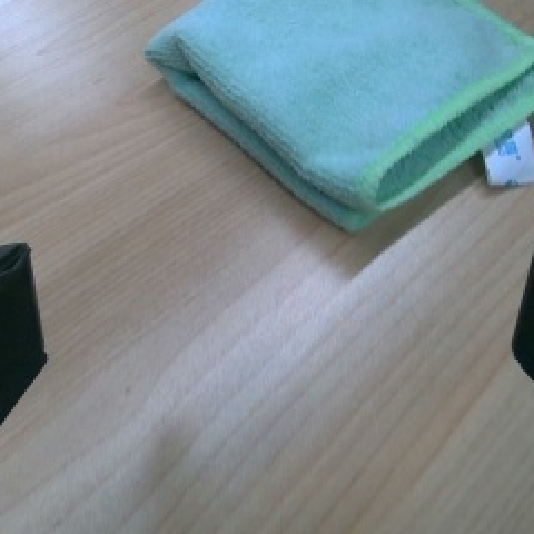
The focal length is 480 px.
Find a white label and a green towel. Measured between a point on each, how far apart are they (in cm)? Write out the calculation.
White label: at (510, 152), depth ~ 17.8 cm
Green towel: at (359, 90), depth ~ 17.3 cm
Offset in the image plane ~ 6.1 cm
Depth offset = 17.8 - 17.3 = 0.5 cm
Total distance = sqrt(offset in the image plane**2 + depth offset**2) = sqrt(6.1**2 + 0.5**2) = 6.1 cm
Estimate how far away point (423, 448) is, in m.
0.140
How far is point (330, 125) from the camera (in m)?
0.167
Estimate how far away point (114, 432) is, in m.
0.146
